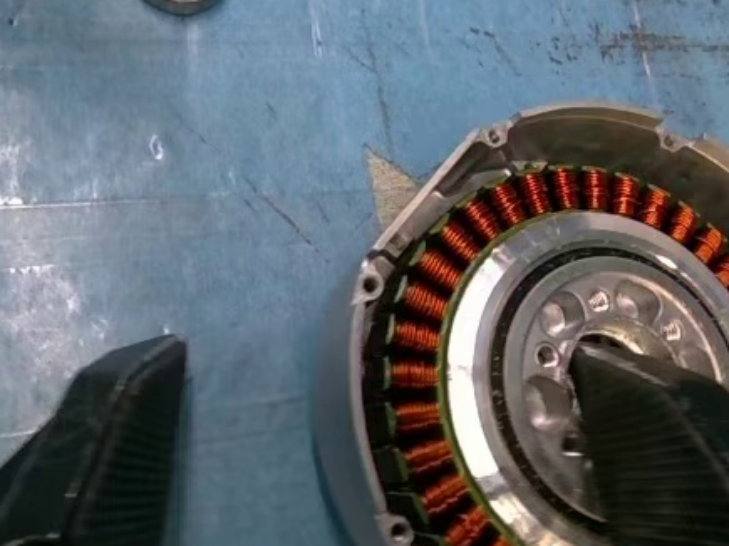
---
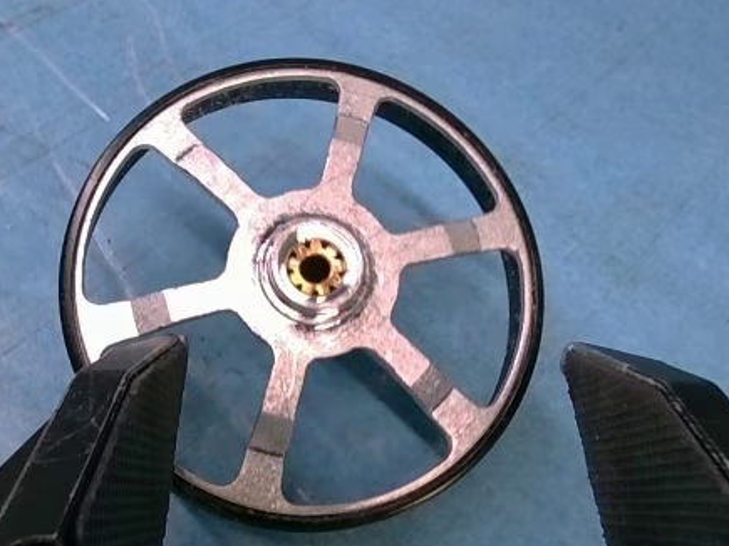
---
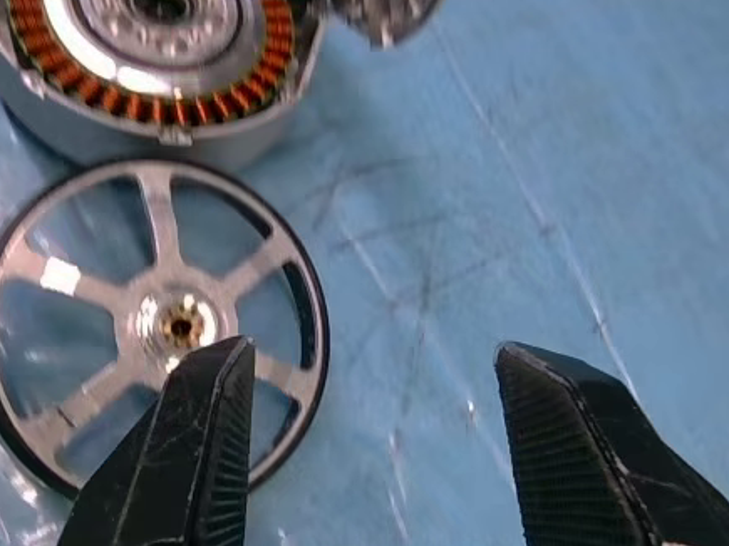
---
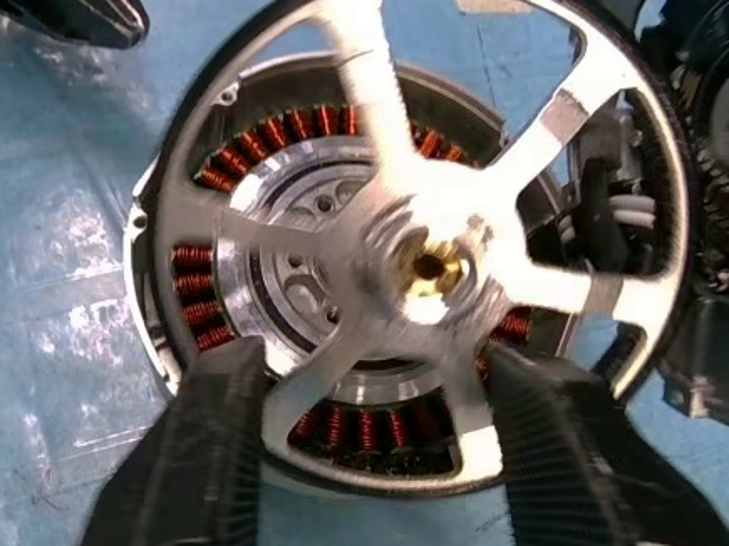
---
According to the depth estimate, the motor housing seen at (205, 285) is 4 in from the camera.
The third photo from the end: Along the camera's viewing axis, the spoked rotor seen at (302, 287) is 4 in out.
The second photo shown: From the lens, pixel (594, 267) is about 7 in away.
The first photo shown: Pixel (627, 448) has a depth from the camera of 4 in.
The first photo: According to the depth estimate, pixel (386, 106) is 6 in from the camera.
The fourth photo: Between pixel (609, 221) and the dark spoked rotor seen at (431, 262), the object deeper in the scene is pixel (609, 221).
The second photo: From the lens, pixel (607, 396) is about 4 in away.
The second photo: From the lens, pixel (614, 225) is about 7 in away.
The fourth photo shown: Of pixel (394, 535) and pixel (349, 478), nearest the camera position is pixel (349, 478).
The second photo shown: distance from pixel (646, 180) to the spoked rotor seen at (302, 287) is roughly 5 in
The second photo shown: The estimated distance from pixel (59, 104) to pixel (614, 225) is 6 in.
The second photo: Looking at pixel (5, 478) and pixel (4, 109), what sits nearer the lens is pixel (5, 478).
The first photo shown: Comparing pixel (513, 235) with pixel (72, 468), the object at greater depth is pixel (513, 235).
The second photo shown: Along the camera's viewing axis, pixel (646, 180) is 7 in out.
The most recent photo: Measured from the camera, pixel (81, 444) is 5 in away.
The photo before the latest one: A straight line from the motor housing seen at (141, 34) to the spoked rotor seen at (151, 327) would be 3 in long.
